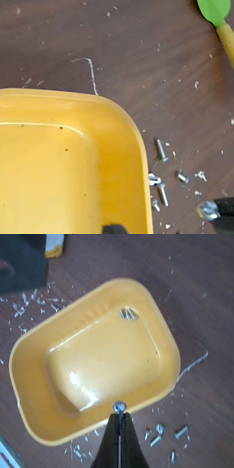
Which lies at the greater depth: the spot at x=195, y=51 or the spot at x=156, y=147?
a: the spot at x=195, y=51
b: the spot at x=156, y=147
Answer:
a
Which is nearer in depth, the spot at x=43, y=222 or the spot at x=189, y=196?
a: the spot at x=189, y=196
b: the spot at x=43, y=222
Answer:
b
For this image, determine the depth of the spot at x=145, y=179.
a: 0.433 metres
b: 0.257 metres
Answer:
b
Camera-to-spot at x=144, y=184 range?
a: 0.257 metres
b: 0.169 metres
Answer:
a
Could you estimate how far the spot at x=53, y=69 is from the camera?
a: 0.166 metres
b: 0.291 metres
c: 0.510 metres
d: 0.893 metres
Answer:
b
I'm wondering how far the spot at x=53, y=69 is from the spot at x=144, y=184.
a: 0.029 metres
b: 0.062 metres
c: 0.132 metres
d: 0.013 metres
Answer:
c
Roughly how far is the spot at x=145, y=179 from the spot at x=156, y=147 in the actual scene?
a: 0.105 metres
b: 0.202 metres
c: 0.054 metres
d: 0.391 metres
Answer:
a
